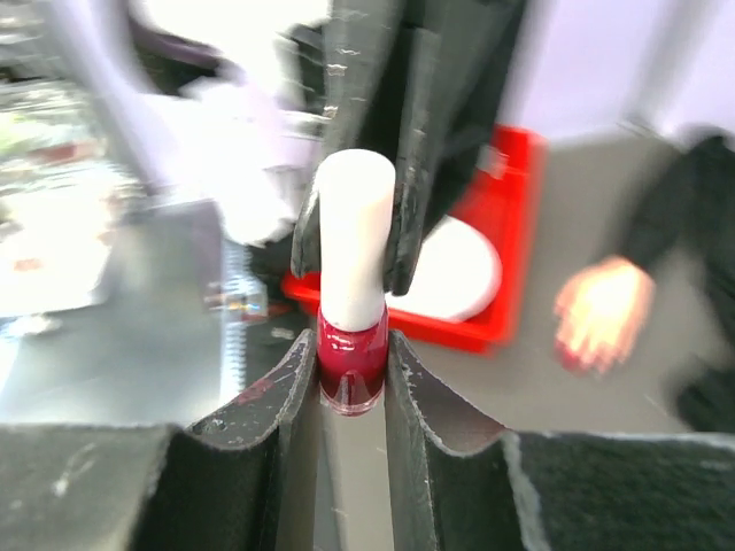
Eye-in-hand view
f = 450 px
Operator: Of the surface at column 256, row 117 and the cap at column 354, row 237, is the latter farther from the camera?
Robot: No
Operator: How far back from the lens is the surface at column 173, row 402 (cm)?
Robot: 60.7 cm
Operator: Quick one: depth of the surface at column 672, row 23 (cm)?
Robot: 78.7 cm
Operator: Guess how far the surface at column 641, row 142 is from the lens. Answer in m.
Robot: 0.864 m
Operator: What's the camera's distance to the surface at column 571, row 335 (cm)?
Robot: 61.5 cm
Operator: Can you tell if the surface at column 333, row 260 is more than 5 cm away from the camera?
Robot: Yes
